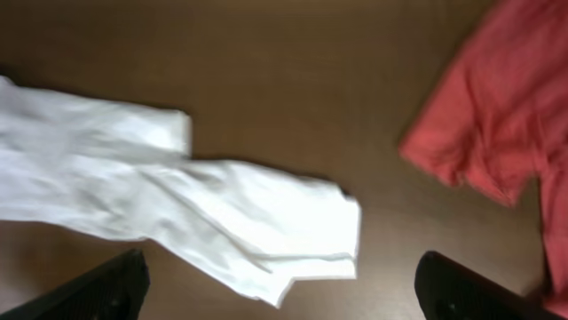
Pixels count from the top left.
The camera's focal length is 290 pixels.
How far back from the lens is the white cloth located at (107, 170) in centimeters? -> The white cloth located at (107, 170) has a depth from the camera of 37 cm.
